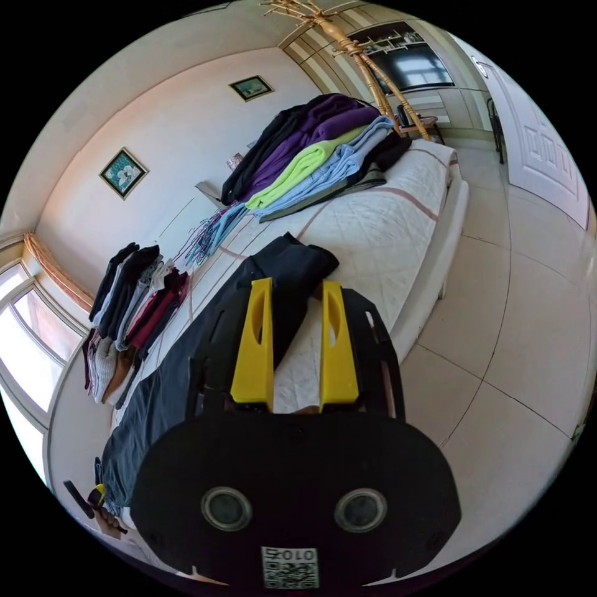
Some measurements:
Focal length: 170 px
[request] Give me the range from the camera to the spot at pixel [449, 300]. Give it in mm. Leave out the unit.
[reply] 629
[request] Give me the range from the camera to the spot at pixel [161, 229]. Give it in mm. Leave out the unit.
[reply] 1590
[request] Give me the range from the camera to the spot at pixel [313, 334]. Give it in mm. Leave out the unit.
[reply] 164
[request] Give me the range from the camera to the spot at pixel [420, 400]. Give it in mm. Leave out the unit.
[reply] 518
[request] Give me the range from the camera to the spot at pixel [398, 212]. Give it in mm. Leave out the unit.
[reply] 183
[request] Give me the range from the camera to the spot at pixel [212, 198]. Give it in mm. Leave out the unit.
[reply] 1682
